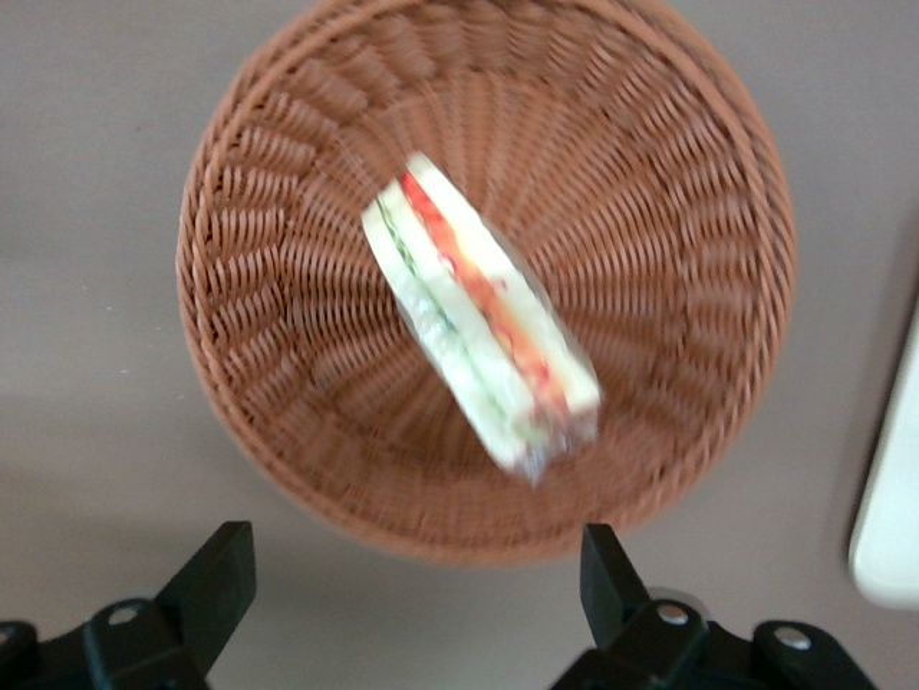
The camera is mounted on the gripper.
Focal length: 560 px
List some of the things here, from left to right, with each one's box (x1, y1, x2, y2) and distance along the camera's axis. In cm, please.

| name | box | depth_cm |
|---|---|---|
| brown wicker basket | [178, 0, 794, 564] | 28.5 |
| wrapped sandwich | [362, 154, 600, 480] | 20.8 |

